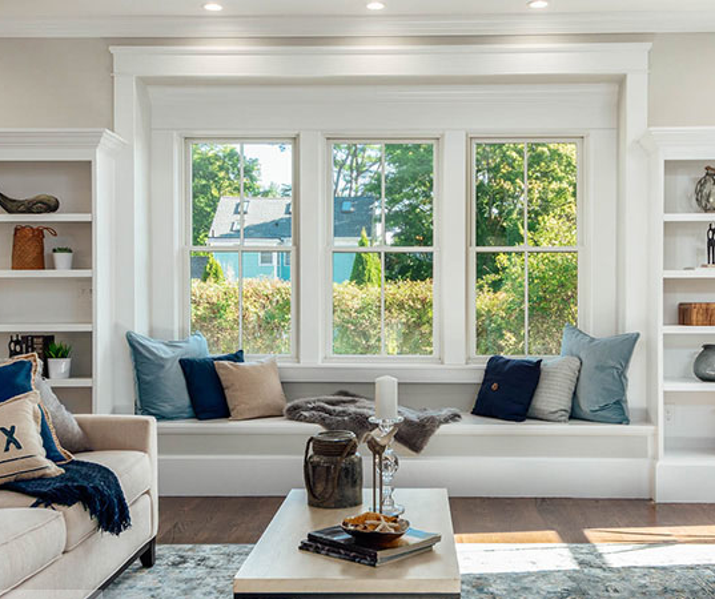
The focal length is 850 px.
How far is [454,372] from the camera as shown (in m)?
5.27

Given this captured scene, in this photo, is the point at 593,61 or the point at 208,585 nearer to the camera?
the point at 208,585

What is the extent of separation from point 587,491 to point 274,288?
2.27 metres

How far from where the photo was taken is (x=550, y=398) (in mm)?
4953

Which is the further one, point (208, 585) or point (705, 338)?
point (705, 338)

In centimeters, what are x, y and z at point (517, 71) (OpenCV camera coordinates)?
(94, -134, 506)

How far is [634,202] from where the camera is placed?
507 centimetres

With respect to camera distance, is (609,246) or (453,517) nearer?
(453,517)

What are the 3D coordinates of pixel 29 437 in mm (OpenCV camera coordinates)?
(-1131, 476, 2878)

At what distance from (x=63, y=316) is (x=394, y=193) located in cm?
221

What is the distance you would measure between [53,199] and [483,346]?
9.15 ft

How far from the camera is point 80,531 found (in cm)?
275

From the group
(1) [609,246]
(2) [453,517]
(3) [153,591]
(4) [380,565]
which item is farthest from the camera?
(1) [609,246]

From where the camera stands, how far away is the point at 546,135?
542cm

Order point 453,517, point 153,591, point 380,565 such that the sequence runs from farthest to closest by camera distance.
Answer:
point 453,517 > point 153,591 > point 380,565

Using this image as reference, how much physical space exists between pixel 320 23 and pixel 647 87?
1960mm

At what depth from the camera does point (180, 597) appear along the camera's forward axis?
312 centimetres

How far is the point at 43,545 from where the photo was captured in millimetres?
2485

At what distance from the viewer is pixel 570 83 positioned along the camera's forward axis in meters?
5.29

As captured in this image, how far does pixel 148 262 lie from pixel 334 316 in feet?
4.06

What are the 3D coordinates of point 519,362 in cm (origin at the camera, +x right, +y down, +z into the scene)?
(96, 37, 505)

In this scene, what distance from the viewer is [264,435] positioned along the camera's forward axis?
4.86 meters

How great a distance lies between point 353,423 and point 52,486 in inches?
85.0
